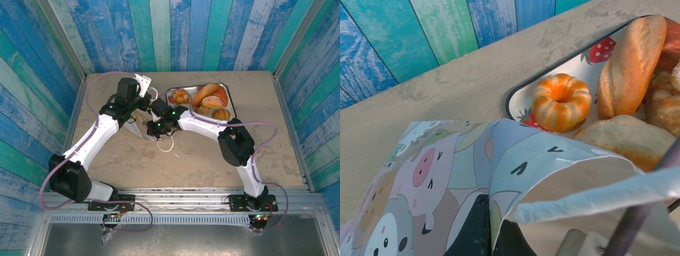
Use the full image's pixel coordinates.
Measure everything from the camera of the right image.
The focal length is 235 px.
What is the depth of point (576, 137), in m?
0.33
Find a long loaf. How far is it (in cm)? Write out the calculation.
Pixel: (629, 64)
Edge pixels: (609, 59), (652, 75)
Span in pixels = √((652 - 609)² + (75 - 59)²) = 46 px
Real span ≈ 6.4 cm
Distance = focal length · real span / span in pixels = 235 · 6.4 / 46 = 32.7 cm
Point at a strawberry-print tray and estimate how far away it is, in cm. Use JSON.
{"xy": [519, 98], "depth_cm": 40.3}
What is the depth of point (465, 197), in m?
0.12
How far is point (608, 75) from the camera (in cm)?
34.9
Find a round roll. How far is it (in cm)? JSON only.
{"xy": [623, 141], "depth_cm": 27.3}
